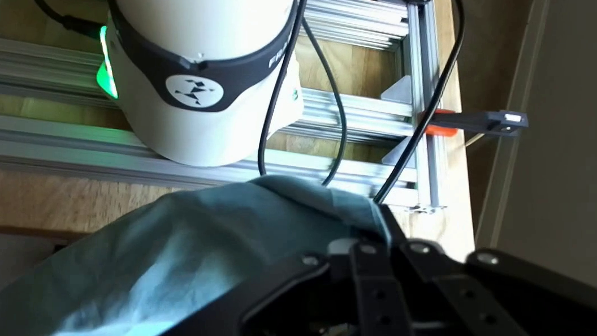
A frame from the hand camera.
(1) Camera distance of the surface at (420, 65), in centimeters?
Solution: 46.3
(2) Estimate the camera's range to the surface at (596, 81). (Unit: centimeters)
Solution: 96.3
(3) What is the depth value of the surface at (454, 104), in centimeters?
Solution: 46.5
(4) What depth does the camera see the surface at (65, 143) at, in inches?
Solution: 14.6
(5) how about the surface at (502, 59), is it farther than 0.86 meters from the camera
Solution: Yes
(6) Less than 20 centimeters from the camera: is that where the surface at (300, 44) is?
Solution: No
